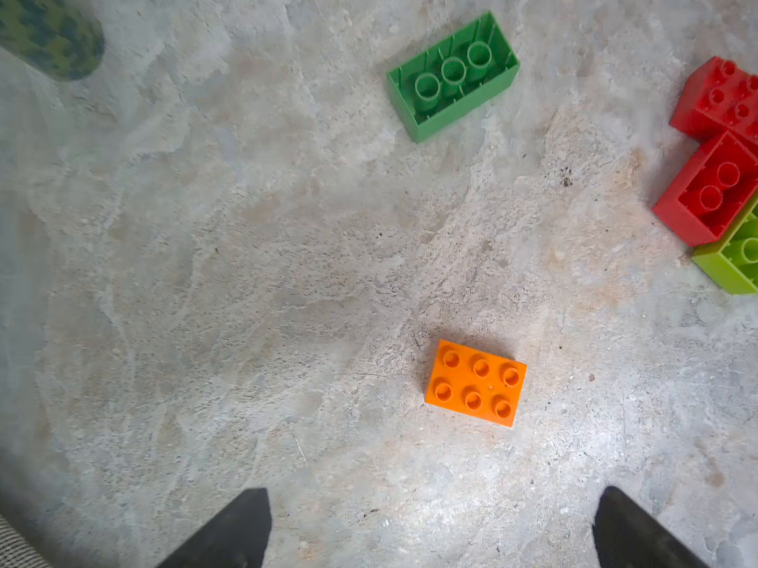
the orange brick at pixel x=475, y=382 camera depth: 18.4 centimeters.
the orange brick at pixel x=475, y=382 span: 4.7 centimeters.
